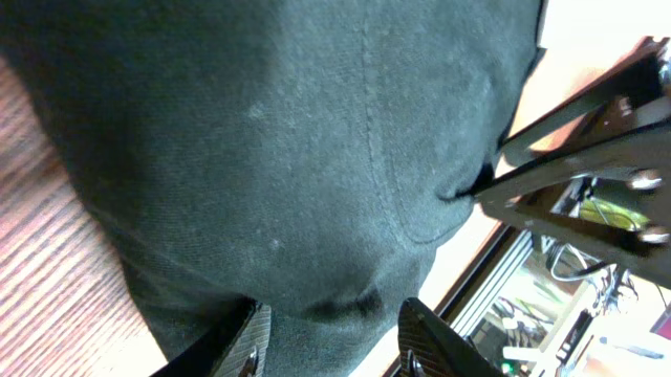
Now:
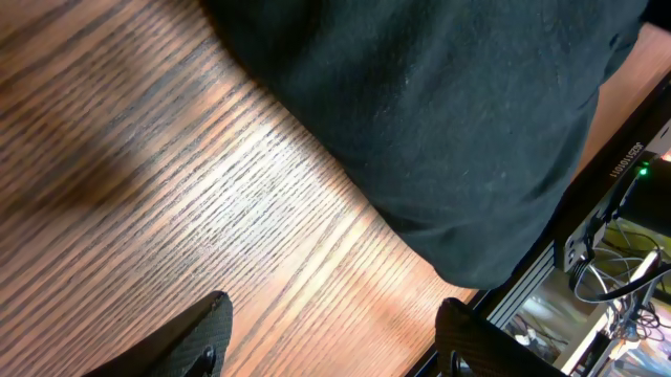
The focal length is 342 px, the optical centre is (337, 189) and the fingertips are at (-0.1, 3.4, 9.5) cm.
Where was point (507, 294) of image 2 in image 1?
[485, 282]
